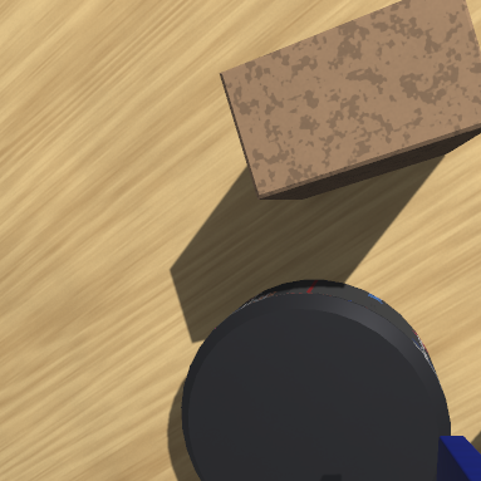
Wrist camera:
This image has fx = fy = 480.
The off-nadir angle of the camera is 16°.
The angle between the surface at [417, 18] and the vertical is 90°.
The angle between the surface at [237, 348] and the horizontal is 0°.
